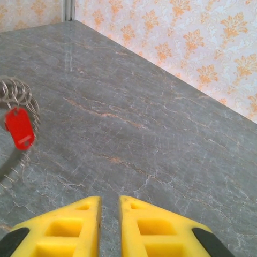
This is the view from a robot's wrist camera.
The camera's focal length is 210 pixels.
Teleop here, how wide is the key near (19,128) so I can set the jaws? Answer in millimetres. 22 mm
